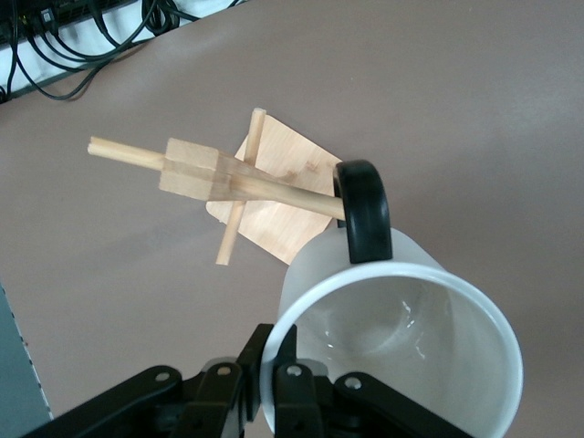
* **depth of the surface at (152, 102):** 51.0 cm
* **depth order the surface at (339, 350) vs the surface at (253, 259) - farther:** the surface at (253, 259)
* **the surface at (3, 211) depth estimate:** 54.0 cm
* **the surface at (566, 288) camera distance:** 47.7 cm
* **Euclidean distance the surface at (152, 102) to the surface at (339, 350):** 45.5 cm
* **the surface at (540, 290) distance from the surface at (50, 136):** 73.9 cm
